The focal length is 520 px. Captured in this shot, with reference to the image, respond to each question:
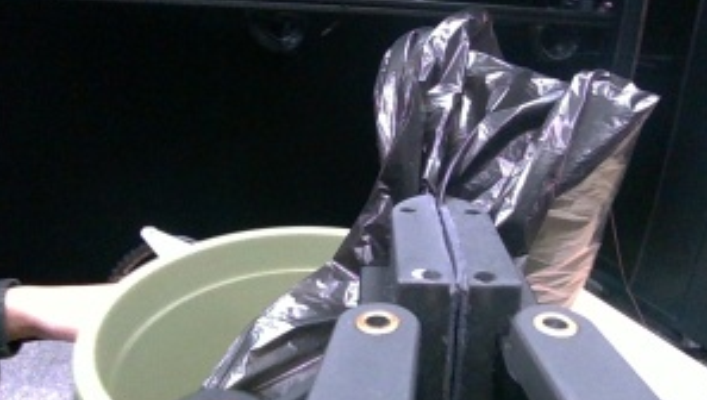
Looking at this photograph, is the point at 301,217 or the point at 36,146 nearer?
the point at 36,146

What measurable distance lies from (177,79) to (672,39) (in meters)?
1.32

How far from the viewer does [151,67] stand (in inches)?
45.36

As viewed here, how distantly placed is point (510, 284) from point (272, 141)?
124.9cm

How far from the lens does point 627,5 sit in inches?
53.03

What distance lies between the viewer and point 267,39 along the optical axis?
1179 mm

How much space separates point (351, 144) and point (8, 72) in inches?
29.72

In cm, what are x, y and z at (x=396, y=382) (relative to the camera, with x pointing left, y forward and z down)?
(-0.5, 6.0, 2.1)

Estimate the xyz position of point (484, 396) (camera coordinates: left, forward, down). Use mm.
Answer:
(-20, 78, 30)

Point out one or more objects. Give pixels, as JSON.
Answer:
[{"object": "crumpled bag", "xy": [484, 129]}]

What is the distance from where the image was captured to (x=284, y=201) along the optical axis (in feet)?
4.46

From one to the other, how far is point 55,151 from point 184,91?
0.30 meters

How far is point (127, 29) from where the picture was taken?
3.640 feet

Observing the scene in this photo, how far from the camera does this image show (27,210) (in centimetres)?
118.5

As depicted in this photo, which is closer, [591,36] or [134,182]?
[134,182]

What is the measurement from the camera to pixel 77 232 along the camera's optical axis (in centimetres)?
123.2

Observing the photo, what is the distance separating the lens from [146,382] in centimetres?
30.2

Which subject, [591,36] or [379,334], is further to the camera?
[591,36]
